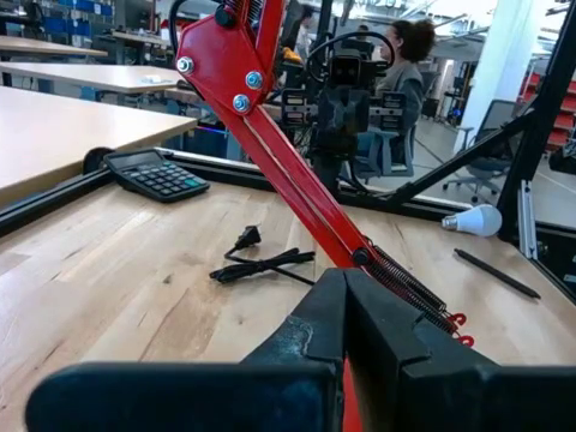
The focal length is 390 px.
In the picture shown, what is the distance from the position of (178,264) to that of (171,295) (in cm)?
6.5

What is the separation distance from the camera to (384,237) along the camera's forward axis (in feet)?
2.123

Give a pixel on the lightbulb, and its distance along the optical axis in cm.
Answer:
(474,222), 70.0 cm

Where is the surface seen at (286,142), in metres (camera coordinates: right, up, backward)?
(-0.001, 0.042, -0.221)

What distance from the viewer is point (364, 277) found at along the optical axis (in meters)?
0.096

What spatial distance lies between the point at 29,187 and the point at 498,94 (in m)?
4.689

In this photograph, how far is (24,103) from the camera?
114.0 centimetres

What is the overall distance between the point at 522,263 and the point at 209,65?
618 mm

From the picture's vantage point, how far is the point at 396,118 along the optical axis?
1.883 feet

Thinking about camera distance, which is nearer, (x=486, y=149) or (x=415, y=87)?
(x=486, y=149)

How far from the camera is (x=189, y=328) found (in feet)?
1.214

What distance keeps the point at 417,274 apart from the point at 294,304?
0.671 feet

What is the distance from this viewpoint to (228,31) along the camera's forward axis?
0.211 m

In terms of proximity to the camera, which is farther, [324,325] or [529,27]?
[529,27]

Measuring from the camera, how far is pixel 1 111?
1.018 metres

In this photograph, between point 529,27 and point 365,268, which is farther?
point 529,27

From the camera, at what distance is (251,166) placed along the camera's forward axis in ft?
2.850

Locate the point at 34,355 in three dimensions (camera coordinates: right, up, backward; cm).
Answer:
(-20.0, -11.1, -31.7)
